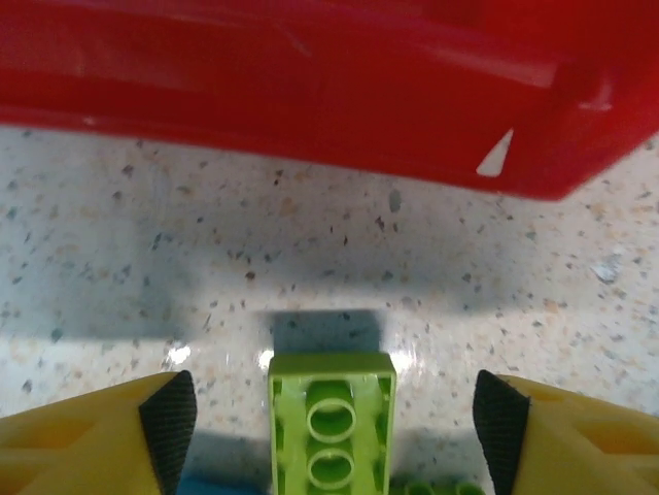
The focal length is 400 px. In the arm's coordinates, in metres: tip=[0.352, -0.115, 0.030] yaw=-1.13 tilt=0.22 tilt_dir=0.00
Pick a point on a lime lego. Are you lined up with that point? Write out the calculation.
Lime lego: pixel (332, 423)
Going straight down, the gripper lands at: (332, 375)
Offset right in the image ≈ 0.000 m
Offset up in the image ≈ -0.014 m
Image right, in the arm's axes = (cos(yaw), sin(yaw)) = (cos(-1.13), sin(-1.13)) = (0.427, -0.904)
Image up, in the arm's axes = (-sin(yaw), cos(yaw)) = (0.904, 0.427)
Move = offset right × image right + offset up × image up = 0.000 × (0.427, -0.904) + (-0.014) × (0.904, 0.427) = (-0.013, -0.006) m
Target = tip + move = (0.352, -0.115) + (-0.013, -0.006) = (0.339, -0.121) m
Distance to move = √((-0.013)² + (-0.006)²) = 0.014 m
Lined up (within 0.02 m)? 0.014 < 0.02, so yes
